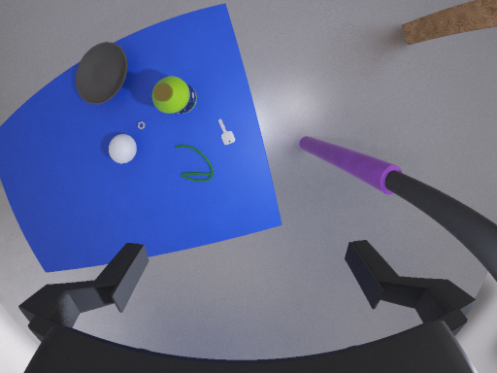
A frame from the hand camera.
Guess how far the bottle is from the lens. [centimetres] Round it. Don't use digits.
thirty-three centimetres
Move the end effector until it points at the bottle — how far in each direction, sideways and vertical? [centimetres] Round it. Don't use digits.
twelve centimetres to the left, eight centimetres up
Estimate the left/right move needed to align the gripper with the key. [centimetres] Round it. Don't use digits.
four centimetres to the left
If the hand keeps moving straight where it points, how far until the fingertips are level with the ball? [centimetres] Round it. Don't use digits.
thirty-five centimetres
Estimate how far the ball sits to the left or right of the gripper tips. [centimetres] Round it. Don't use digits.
twenty-six centimetres to the left
